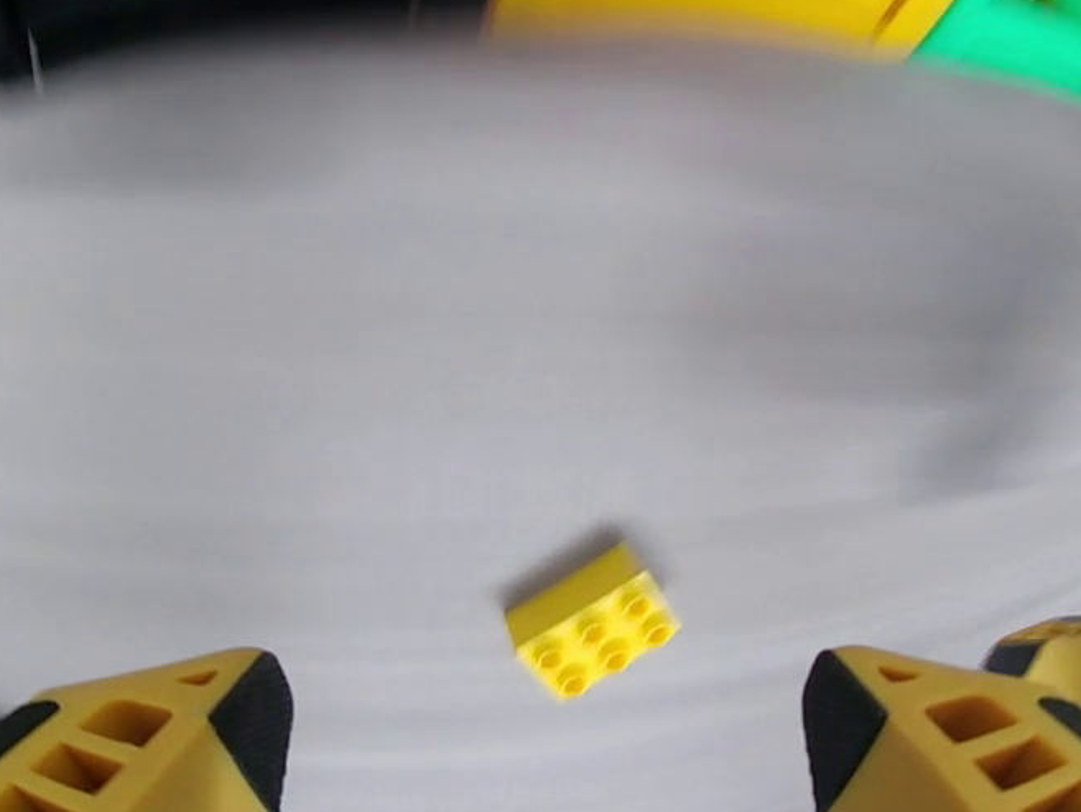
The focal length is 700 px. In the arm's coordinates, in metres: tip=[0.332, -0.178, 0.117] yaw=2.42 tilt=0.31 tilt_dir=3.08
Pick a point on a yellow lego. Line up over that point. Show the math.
Yellow lego: at (578, 631)
Spot straight below the gripper: (433, 434)
Error right in the image ≈ 0.039 m
Error up in the image ≈ -0.063 m
Image right, in the arm's axes = (cos(yaw), sin(yaw)) = (cos(2.42), sin(2.42)) = (-0.751, 0.661)
Image up, in the arm's axes = (-sin(yaw), cos(yaw)) = (-0.661, -0.751)
Move = error right × image right + error up × image up = 0.039 × (-0.751, 0.661) + (-0.063) × (-0.661, -0.751) = (0.012, 0.073) m
Goal = tip + move = (0.332, -0.178) + (0.012, 0.073) = (0.344, -0.105) m
Length of the move = √(0.012² + 0.073²) = 0.074 m
Lined up to begin with (within 0.02 m)? 0.074 ≥ 0.02, so no
